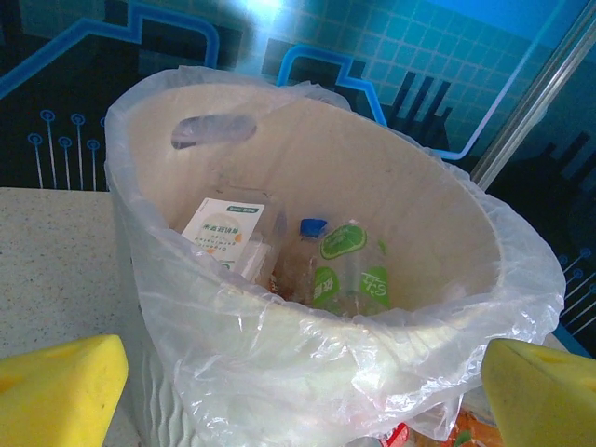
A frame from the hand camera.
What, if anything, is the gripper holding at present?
Nothing visible.
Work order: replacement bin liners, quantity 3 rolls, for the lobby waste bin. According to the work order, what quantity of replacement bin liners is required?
3 rolls
Distance of the spot at pixel 176,345 from the lens? Answer in cm.
I'd estimate 16.1cm.
What's the depth of the spot at pixel 263,145 in this frame? Answer in cm.
It's roughly 35.8cm from the lens.
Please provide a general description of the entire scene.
A pale, lined waste bin containing discarded packaging and plastic bottles stands on a light speckled floor. Behind it is a dark panel decorated with blue circuit-like graphics, and yellow gripper fingers are visible at the left and right edges. Part of a colourful red and orange item can be seen near the bottom of the picture.
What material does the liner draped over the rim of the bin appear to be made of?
The liner appears to be made of thin, translucent plastic.
